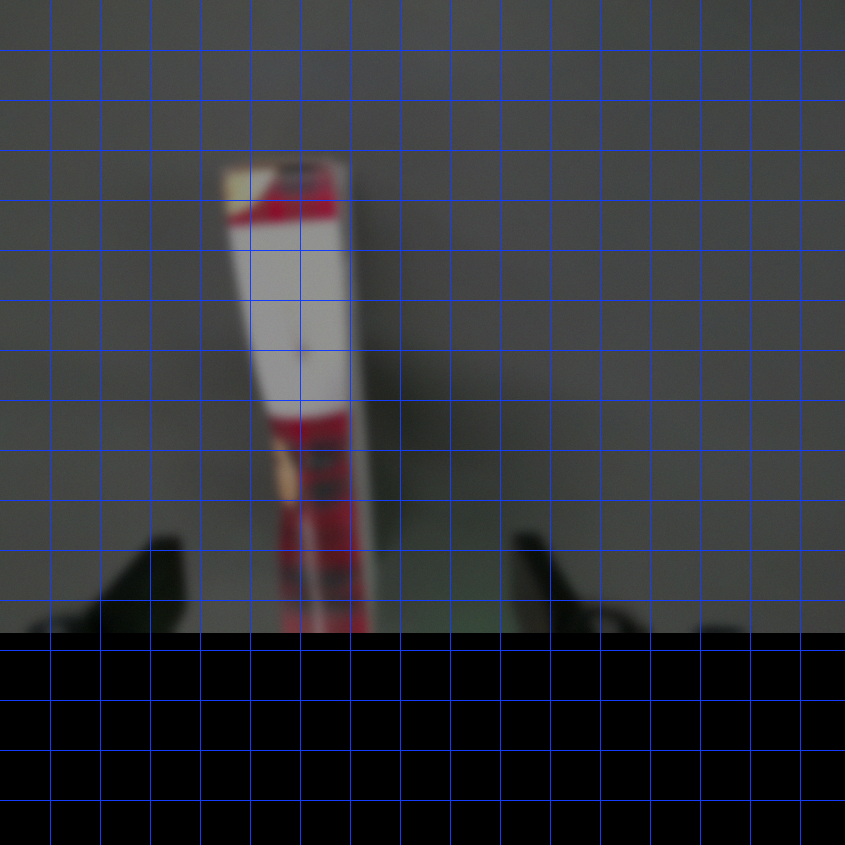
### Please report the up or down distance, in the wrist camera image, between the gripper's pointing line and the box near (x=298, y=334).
up 5.2cm

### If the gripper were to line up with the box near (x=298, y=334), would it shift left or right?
left

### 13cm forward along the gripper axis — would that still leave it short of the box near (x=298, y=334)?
no

